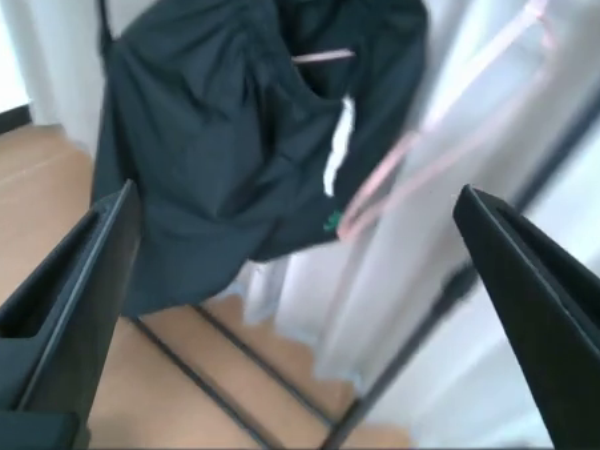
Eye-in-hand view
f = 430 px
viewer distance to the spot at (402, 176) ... 28.6 inches
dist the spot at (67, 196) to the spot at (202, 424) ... 39.4 inches
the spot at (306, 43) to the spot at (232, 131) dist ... 5.1 inches
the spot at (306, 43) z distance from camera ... 18.9 inches
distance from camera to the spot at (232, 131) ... 19.0 inches
